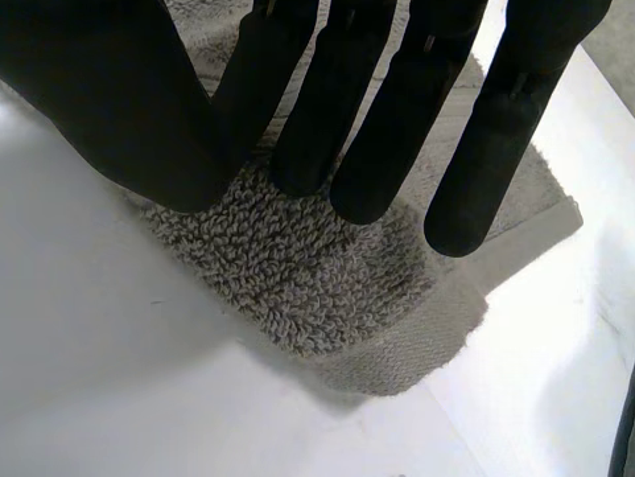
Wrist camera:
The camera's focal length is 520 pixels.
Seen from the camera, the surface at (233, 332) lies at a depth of 13.5 cm.
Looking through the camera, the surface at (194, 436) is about 11.9 cm away.
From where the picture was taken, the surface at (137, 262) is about 12.6 cm away.
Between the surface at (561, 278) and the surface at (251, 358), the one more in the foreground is the surface at (251, 358).
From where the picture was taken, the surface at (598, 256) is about 32.5 cm away.
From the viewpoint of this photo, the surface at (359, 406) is 15.5 cm away.
